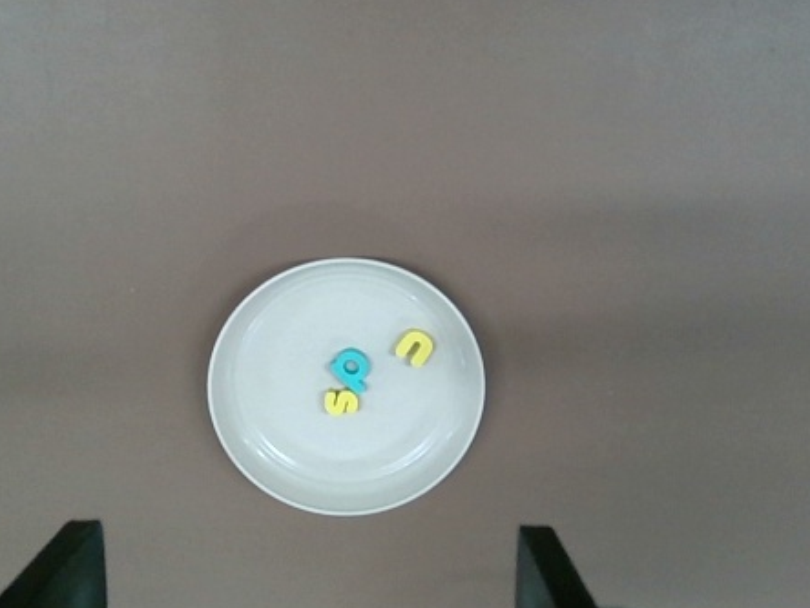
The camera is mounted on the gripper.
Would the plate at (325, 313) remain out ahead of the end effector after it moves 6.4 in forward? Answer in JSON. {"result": true}
